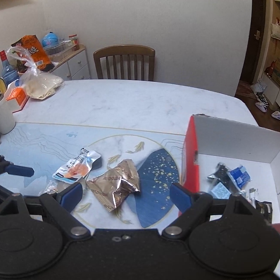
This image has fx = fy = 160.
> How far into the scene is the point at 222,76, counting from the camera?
Its depth is about 115.7 cm.
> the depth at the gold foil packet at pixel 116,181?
Roughly 29.4 cm from the viewpoint.
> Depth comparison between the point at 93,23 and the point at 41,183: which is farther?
Probably the point at 93,23.
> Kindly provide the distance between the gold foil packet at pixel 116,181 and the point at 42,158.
About 23.2 cm, straight-line.
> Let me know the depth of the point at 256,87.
It's about 225.2 cm away.
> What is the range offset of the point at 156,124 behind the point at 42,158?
9.1 cm more distance.
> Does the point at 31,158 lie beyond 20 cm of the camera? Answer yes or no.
yes
